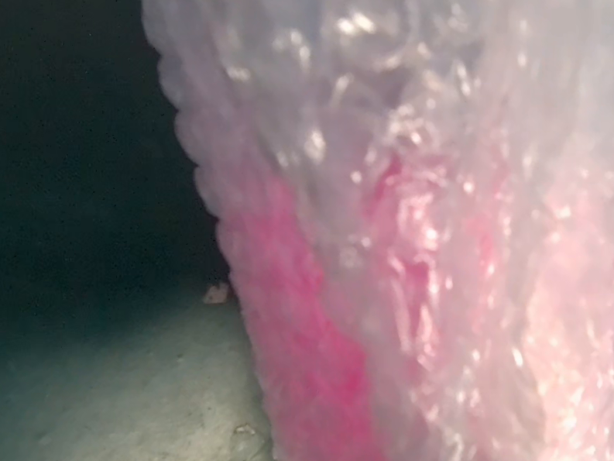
What's the z-distance of point (x=83, y=414) from the camera, in inches? Format: JSON
Answer:
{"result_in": 6.0}
I want to know how far point (x=37, y=373) is from the camera. In inches, please. Format: JSON
Answer:
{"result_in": 5.9}
For this image, determine the depth of point (x=142, y=280). In inches, please. Format: JSON
Answer:
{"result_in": 5.9}
